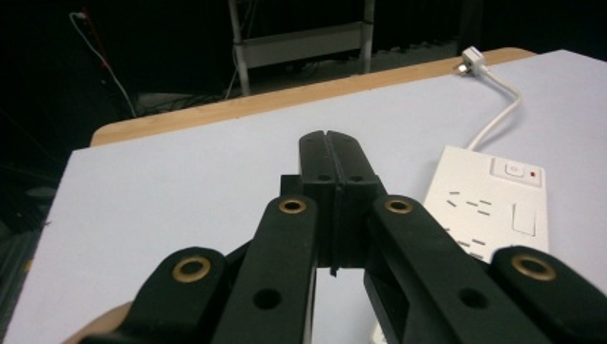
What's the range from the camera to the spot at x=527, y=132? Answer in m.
0.367 m.
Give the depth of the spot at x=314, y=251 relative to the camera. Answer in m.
0.064 m.
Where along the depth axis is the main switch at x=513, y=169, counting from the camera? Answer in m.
0.278 m.
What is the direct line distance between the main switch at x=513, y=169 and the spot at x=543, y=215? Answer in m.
0.055 m.
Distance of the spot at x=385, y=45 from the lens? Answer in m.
2.273 m.
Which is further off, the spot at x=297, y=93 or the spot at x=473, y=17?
The spot at x=473, y=17.
